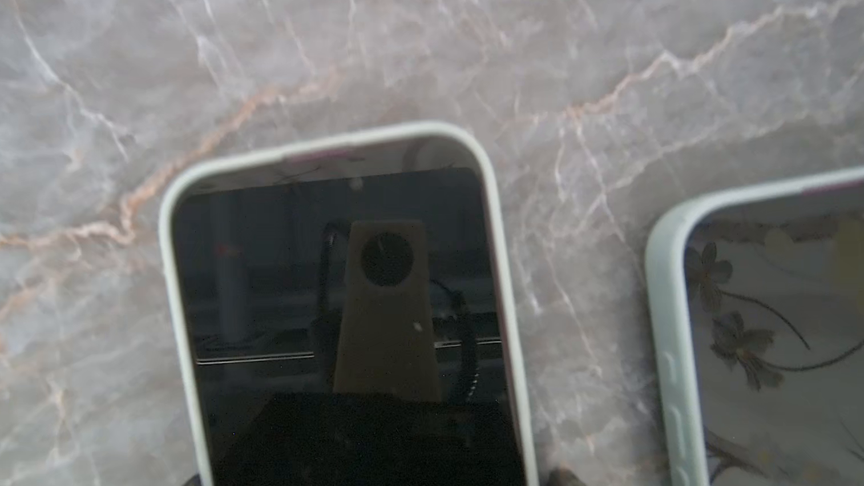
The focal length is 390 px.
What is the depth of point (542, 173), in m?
0.098
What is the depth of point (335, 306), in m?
0.089
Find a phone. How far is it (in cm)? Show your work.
Position in the image: (351, 305)
Endpoints: (190, 418), (522, 370)
Span in pixels = √((522 - 190)² + (418 - 370)²) = 335 px
Physical span ≈ 7.7 cm
Depth = focal length · physical span / span in pixels = 390 · 7.7 / 335 = 9.0 cm
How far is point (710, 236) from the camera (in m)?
0.087
